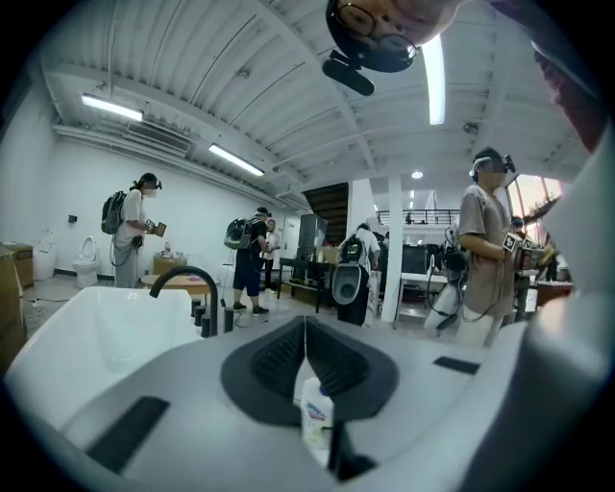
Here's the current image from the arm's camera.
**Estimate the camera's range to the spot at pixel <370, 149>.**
approximately 215.7 cm

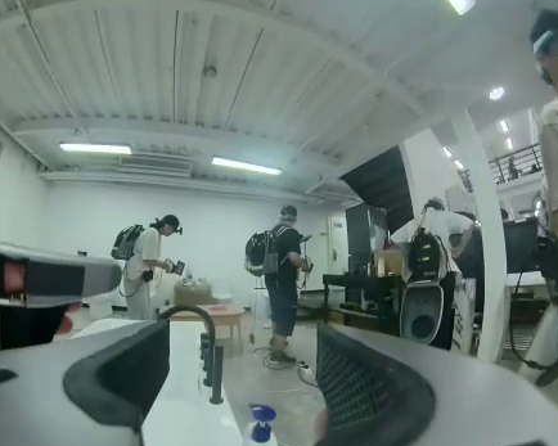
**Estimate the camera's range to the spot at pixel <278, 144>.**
approximately 287.7 cm

